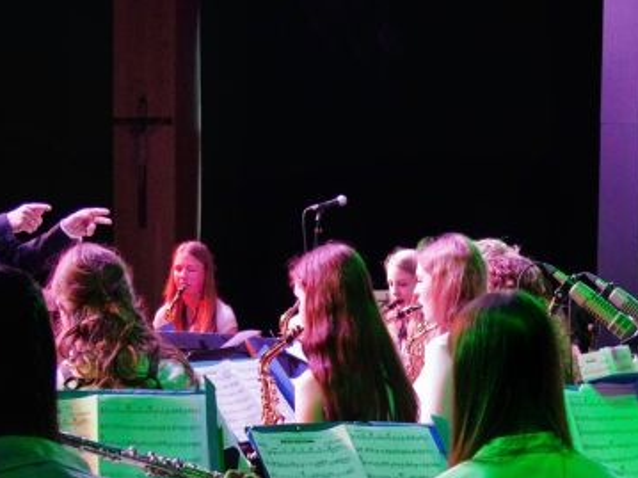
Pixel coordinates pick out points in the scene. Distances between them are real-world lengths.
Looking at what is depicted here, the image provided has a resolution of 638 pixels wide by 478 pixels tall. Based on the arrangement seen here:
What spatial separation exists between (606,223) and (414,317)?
6.35 feet

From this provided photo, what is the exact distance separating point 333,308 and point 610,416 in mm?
806

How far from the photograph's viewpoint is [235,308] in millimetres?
10897

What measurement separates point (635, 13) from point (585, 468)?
5.28 metres

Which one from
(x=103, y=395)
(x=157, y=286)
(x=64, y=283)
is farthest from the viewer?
(x=157, y=286)

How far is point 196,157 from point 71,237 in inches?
194

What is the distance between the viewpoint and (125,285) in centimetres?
382

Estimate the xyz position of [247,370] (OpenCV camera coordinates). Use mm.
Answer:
(-207, 383, 4435)

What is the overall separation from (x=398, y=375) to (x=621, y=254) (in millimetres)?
3588

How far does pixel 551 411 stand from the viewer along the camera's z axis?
245 centimetres

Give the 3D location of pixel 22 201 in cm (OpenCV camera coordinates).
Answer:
(-211, -26, 1086)

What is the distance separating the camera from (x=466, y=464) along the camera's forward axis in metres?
2.38

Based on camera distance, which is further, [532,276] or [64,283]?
[532,276]

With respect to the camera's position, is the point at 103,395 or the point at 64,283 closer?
the point at 103,395

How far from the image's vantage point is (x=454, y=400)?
246cm

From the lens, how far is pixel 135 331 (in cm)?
377

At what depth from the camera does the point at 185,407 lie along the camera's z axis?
3.19m

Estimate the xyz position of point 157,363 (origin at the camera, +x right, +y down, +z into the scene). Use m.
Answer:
(-0.40, 0.31, 3.77)

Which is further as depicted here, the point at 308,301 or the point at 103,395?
the point at 308,301

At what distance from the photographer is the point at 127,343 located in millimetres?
3743

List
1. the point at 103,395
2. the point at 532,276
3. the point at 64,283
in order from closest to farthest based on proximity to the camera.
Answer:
the point at 103,395
the point at 64,283
the point at 532,276

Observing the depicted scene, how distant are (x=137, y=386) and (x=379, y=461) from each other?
2.42 feet

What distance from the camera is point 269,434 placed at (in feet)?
10.4
